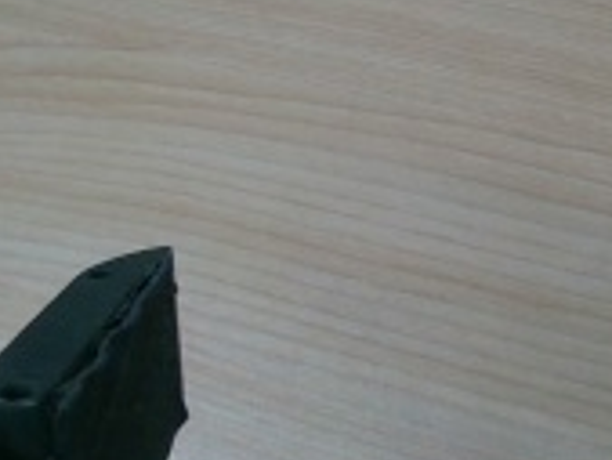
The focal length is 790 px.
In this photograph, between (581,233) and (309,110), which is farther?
(309,110)

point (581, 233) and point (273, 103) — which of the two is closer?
point (581, 233)

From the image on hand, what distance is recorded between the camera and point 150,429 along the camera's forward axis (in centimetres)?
8.9

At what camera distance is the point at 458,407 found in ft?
0.51

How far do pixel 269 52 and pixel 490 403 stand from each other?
12.9cm

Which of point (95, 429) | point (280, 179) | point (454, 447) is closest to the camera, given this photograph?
point (95, 429)

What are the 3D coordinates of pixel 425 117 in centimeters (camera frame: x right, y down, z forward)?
(3.2, -3.0, 20.8)

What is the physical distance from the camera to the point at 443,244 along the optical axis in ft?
0.59

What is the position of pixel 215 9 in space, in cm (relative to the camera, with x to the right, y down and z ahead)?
(-2.8, -7.0, 25.4)

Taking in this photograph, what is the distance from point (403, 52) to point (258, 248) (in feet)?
0.25

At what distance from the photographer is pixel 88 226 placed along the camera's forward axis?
20.3cm

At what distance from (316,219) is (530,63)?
0.254ft

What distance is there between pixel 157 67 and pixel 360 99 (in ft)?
0.21

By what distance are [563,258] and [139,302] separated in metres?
0.12

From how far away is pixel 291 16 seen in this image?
0.25 metres

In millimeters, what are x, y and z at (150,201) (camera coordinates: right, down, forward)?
(-39, -7, 205)

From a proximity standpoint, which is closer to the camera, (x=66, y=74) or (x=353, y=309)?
(x=353, y=309)

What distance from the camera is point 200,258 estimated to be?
7.48 inches

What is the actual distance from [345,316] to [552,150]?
6.9 cm

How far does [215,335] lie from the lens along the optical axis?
0.17 meters

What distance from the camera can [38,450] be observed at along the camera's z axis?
0.07 metres

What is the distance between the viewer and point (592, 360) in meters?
0.15

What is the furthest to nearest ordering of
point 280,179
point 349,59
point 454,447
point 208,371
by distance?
point 349,59, point 280,179, point 208,371, point 454,447
